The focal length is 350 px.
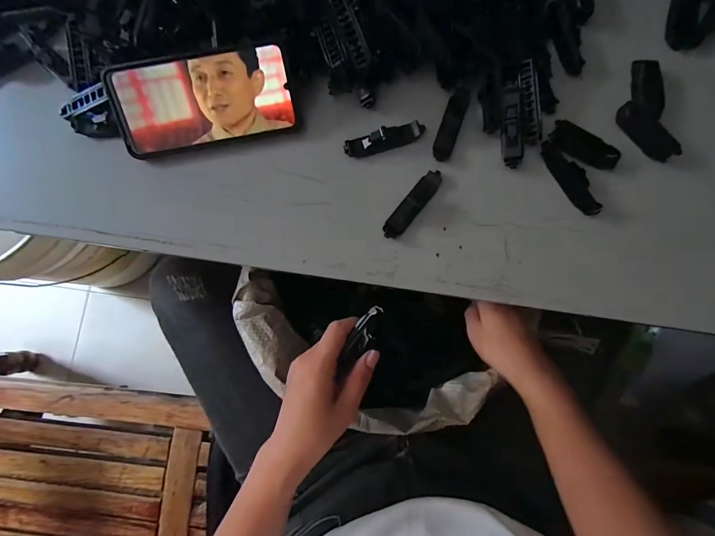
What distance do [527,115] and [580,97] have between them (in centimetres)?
5.9

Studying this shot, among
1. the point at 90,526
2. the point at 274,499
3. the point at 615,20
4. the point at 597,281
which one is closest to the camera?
the point at 274,499

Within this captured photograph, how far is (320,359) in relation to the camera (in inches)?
11.45

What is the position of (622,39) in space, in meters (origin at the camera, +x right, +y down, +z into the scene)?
(0.271, -0.233, 0.357)

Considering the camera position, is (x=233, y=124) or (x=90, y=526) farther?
(x=90, y=526)

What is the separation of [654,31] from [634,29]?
2.0 cm

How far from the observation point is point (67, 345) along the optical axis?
89.8 cm

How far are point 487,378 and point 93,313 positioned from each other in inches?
39.65

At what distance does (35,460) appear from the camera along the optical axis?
0.574 metres

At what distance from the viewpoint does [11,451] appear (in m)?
0.571

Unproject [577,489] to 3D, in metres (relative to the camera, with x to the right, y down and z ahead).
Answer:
(0.189, 0.191, 0.300)

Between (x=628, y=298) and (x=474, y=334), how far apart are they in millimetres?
141

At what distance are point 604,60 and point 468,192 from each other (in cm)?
19.3

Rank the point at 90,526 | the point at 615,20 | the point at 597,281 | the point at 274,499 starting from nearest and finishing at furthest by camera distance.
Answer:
the point at 274,499
the point at 597,281
the point at 615,20
the point at 90,526

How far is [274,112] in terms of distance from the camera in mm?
337

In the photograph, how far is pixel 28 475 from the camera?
561 millimetres

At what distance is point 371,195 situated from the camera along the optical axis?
342 millimetres

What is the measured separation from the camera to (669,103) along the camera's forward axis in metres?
0.342

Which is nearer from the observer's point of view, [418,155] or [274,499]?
[274,499]

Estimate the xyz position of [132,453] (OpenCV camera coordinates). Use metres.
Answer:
(-0.356, 0.294, 0.553)

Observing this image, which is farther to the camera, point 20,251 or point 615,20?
point 20,251

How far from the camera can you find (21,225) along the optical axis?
1.104ft

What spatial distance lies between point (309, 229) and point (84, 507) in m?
0.613
